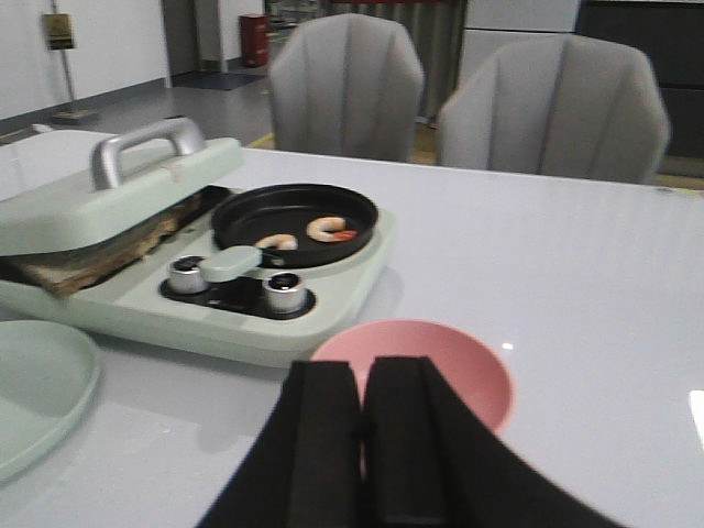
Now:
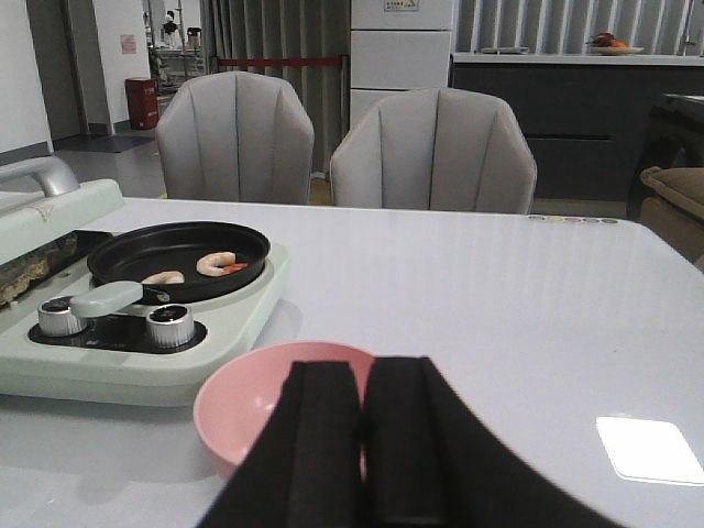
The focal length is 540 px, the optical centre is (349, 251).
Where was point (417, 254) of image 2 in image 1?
[527, 226]
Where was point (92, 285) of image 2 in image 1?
[215, 244]
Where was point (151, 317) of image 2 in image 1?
[268, 284]
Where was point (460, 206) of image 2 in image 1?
[576, 168]
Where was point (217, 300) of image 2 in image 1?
[327, 268]
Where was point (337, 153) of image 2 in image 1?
[446, 105]
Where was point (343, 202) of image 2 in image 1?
[448, 159]
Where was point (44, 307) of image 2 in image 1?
[175, 266]
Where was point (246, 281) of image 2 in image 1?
[355, 249]
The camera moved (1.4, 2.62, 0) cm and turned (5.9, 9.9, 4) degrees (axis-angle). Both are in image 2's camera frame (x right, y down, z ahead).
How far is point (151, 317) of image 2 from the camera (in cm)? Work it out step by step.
Match in image 1: (268, 284)
Lens distortion: small
With the camera's turn undone = (268, 284) rotated by (-5.9, -9.9, -4) degrees = (172, 352)
Parallax in y = 352 − 317 = 35 px
Pixels from centre = 352 − 251 = 101 px
Depth = (focal length × move down − pixels from centre × move ahead) ÷ parallax = (540 × 2.62 − 101 × 0) ÷ 35 = (1414.8 − 0) ÷ 35 = 1414.8 ÷ 35 = 40.4 cm
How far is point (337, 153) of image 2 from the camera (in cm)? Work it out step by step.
Match in image 1: (446, 105)
Lens distortion: small
With the camera's turn undone = (446, 105) rotated by (-5.9, -9.9, -4) degrees = (342, 162)
Parallax in y = 162 − 153 = 9 px, too small to triangulate
Depth by eye ≈ 129.5 cm
